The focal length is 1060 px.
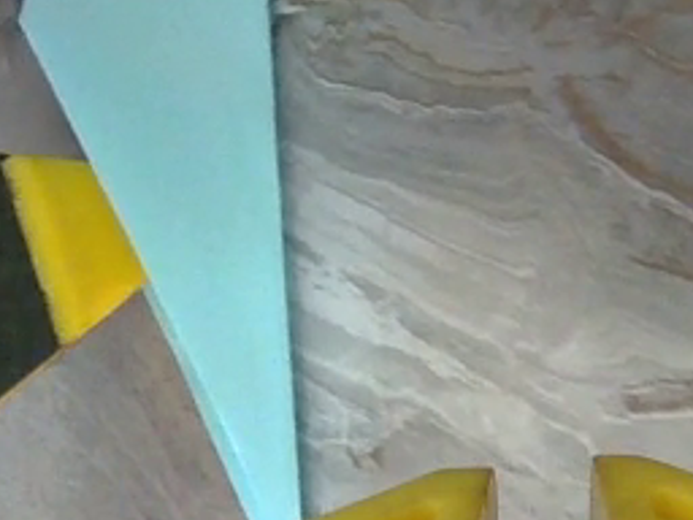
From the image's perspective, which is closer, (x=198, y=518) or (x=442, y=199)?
(x=442, y=199)

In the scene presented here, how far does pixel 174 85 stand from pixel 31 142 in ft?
0.405

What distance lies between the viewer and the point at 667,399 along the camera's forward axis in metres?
0.154

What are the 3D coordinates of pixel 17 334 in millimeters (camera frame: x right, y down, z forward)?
(-57, 12, 202)

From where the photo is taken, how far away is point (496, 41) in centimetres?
17.1

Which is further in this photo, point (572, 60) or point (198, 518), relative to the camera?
point (198, 518)

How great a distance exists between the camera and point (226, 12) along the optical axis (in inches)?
8.54

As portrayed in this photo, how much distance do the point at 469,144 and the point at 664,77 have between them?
43mm

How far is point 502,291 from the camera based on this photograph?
179 mm

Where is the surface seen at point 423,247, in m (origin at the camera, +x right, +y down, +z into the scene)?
(0.014, -0.002, 0.193)

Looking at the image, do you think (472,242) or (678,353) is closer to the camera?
(678,353)

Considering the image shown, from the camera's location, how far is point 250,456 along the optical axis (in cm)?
23.3

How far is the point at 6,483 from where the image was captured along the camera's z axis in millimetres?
377

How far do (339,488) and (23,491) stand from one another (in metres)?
0.174

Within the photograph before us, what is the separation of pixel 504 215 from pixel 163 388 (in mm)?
133

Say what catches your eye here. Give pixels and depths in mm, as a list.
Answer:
- plane [166,6]: 220 mm

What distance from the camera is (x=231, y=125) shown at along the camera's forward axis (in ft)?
0.726

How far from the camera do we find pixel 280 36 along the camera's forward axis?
22.0 centimetres
